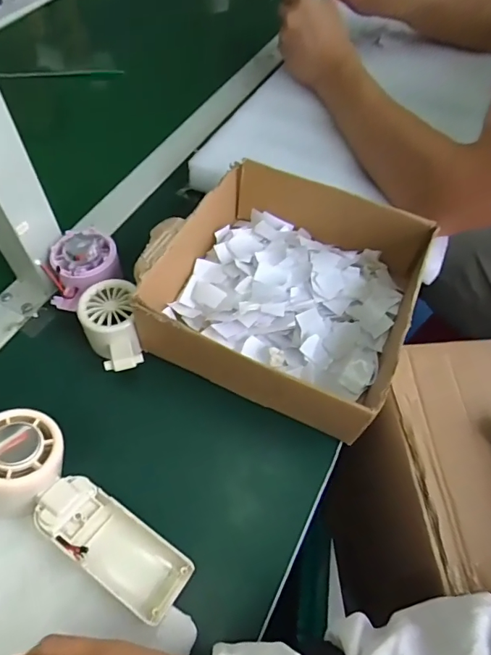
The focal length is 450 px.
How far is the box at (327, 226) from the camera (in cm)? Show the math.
Opposite edges: (143, 276), (390, 387)
Real size ≈ 24.6 cm
Size in the image = √((390 − 143)² + (387 − 276)²) = 271 px
Distance from the camera = focal length × real size ÷ size in the image = 450 × 24.6 ÷ 271 = 40.8 cm
